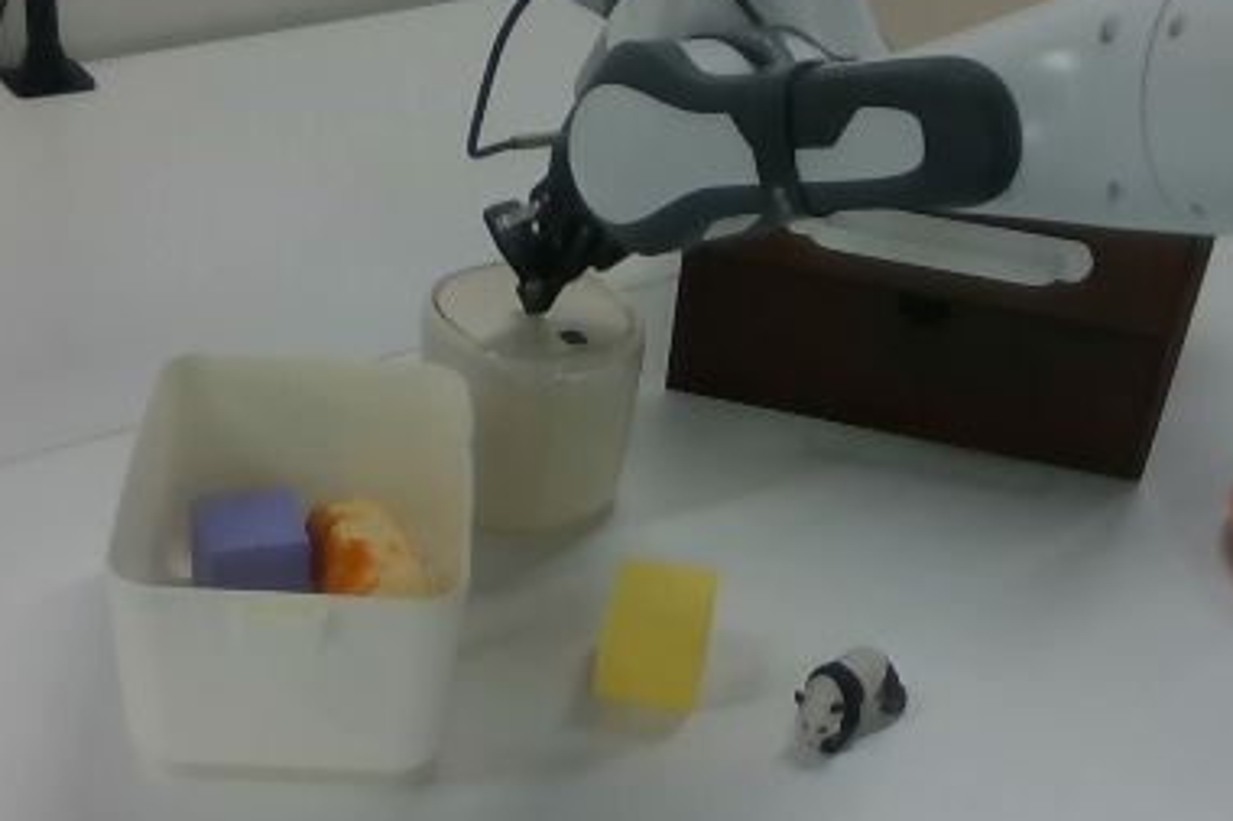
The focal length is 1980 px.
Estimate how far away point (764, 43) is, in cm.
93.7
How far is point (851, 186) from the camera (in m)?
0.824
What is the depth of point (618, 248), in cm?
120.0
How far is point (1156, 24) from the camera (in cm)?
74.2
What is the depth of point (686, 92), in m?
0.880
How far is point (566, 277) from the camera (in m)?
1.209
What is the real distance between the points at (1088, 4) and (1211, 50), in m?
0.068
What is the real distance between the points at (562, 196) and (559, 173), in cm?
1.3
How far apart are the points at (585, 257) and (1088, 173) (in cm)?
45.8
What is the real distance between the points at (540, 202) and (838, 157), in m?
0.339
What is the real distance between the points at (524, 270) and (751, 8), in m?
0.261
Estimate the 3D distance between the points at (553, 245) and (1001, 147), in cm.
43.8
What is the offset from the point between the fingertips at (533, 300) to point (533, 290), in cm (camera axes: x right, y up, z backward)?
0.1, 0.4, 2.4
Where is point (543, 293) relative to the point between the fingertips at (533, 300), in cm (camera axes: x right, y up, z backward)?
0.7, 0.2, 2.5
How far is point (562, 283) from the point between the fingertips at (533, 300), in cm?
3.3
